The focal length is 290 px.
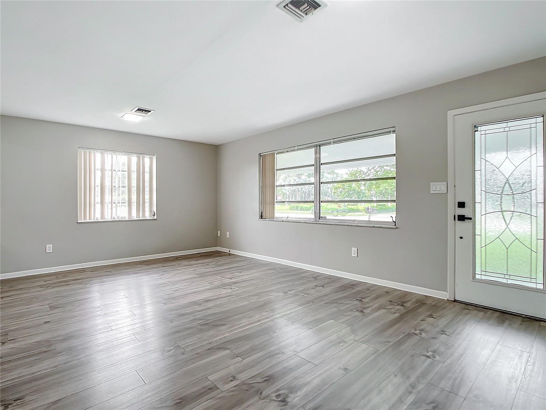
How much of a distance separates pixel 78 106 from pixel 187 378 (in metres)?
4.03

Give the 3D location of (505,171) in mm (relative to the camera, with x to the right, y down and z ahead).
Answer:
(2389, -349, 3006)

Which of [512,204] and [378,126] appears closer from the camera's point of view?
[512,204]

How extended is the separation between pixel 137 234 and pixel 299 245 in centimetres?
323

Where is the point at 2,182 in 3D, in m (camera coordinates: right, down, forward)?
(-4.15, -0.35, 4.48)

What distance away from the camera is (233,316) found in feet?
9.55

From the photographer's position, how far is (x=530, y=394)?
174cm

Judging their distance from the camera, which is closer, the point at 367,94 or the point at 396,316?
the point at 396,316

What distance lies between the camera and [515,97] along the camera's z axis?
2.95m

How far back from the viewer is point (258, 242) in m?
5.93

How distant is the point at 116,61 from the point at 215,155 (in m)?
4.20

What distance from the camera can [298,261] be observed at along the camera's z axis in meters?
5.12

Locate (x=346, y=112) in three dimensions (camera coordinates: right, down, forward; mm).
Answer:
(1111, -1401, 4434)

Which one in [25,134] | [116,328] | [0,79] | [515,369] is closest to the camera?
[515,369]

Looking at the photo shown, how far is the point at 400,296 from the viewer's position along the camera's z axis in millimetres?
3514

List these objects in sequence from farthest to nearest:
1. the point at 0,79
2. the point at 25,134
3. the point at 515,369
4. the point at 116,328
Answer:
the point at 25,134 > the point at 0,79 > the point at 116,328 > the point at 515,369

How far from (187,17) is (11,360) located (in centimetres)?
282

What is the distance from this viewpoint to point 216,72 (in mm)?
3133

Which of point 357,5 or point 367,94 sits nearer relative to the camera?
point 357,5

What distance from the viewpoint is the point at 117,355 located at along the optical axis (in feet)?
7.16

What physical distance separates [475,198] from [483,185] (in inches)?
6.1

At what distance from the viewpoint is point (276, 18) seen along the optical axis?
221 cm

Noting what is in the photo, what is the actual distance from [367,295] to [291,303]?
0.99 m
